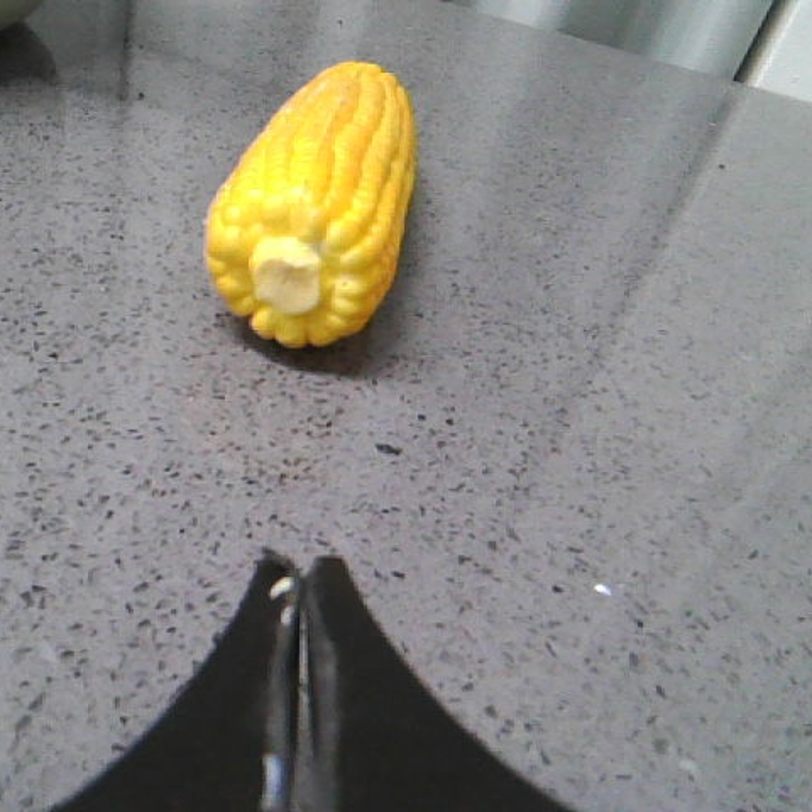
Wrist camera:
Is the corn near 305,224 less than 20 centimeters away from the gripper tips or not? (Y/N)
Y.
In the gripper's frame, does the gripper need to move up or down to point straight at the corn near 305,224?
Up.
